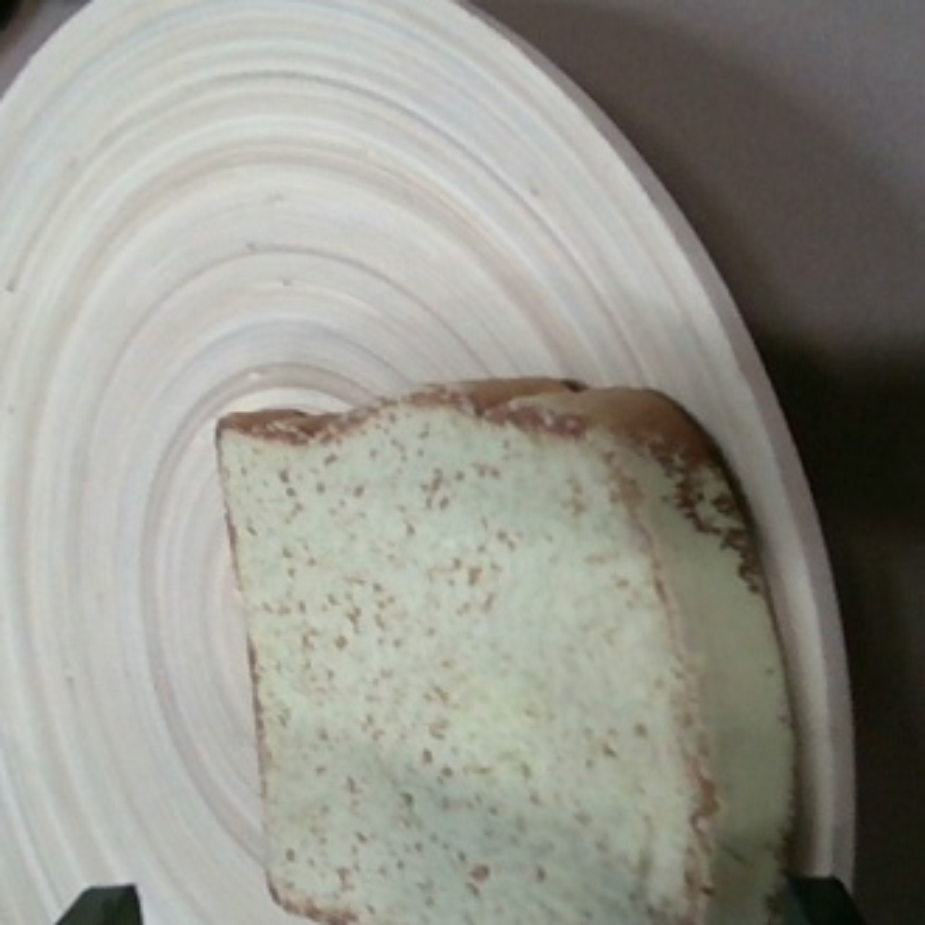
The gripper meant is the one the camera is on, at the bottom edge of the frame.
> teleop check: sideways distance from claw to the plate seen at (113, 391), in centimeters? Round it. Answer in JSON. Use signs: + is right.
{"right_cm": -10}
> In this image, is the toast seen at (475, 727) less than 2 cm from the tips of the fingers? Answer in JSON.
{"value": false}
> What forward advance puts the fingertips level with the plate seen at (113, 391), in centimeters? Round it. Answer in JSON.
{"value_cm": 14}
